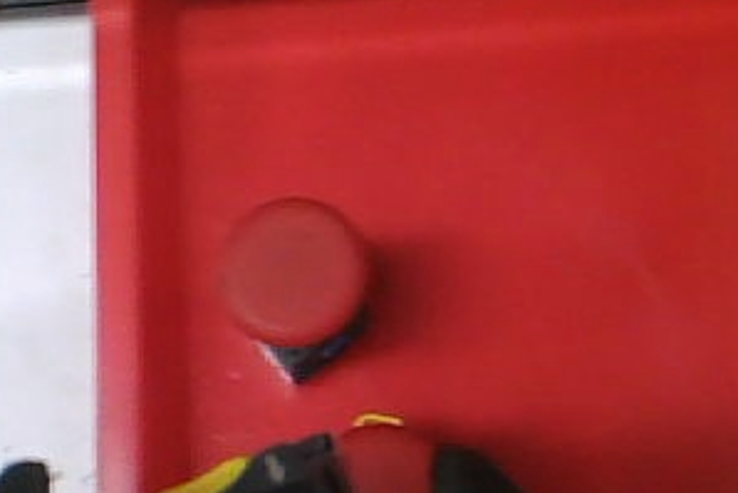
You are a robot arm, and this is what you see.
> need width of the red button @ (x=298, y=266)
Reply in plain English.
Edge to edge, the red button @ (x=298, y=266) spans 3.7 cm.
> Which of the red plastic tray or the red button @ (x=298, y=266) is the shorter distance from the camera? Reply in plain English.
The red plastic tray and the red button @ (x=298, y=266) differ in depth, and the closer of them is the red button.
